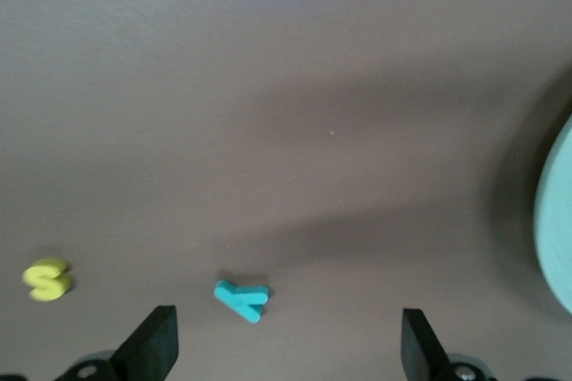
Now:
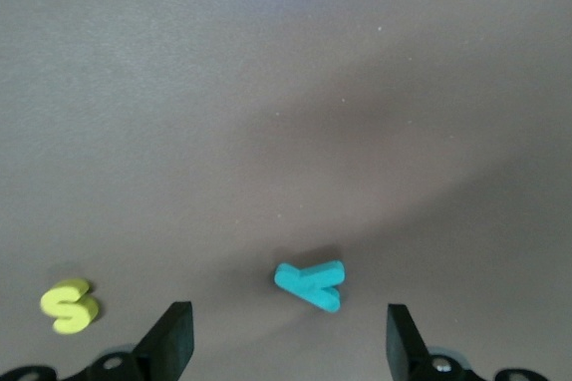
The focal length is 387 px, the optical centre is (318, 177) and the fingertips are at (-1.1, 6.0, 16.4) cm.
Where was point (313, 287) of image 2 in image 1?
[242, 303]
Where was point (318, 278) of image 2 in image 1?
[247, 297]
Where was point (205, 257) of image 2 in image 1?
[164, 264]
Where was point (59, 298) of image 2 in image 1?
[39, 274]
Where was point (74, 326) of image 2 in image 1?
[48, 295]
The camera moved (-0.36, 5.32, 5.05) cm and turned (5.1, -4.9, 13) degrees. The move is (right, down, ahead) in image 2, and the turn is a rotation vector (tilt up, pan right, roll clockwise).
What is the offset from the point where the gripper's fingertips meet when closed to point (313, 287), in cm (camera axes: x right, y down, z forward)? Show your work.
Same point in image 1: (242, 303)
Lens distortion: small
Corrected for the turn = (242, 303) rotated by (-5.1, 4.9, -13) degrees = (308, 351)
Disparity in y = 351 - 287 = 64 px
Pixels from centre = 351 - 177 = 174 px
Depth = (focal length · move down - pixels from centre · move ahead) / disparity = (387 · 5.32 - 174 · 5.05) / 64 = (2058.84 - 878.7) / 64 = 1180.14 / 64 = 18.4 cm
Right of the camera = (x - centre x) · depth / focal length = (313 - 318) · 18.4 / 387 = -0.2 cm
Down from the camera = (y - centre y) · depth / focal length = (287 - 177) · 18.4 / 387 = 5.2 cm
Offset = (right, down, depth) - fingertips = (-0.2, 5.2, 18.4) - (-1.1, 6.0, 16.4) = (0.9, -0.8, 2.0) cm
Is that point where the fingertips would close? no
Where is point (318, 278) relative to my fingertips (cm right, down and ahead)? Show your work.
Same point in image 1: (247, 297)
Lens distortion: small
Corrected for the turn = (247, 297) rotated by (-5.1, 4.9, -13) degrees = (312, 344)
Disparity in y = 344 - 278 = 66 px
Pixels from centre = 344 - 177 = 167 px
Depth = (focal length · move down - pixels from centre · move ahead) / disparity = (387 · 5.32 - 167 · 5.05) / 66 = (2058.84 - 843.35) / 66 = 1215.49 / 66 = 18.4 cm
Right of the camera = (x - centre x) · depth / focal length = (318 - 318) · 18.4 / 387 = 0.0 cm
Down from the camera = (y - centre y) · depth / focal length = (278 - 177) · 18.4 / 387 = 4.8 cm
Offset = (right, down, depth) - fingertips = (0.0, 4.8, 18.4) - (-1.1, 6.0, 16.4) = (1.1, -1.2, 2.0) cm
Is that point where the fingertips would close? no
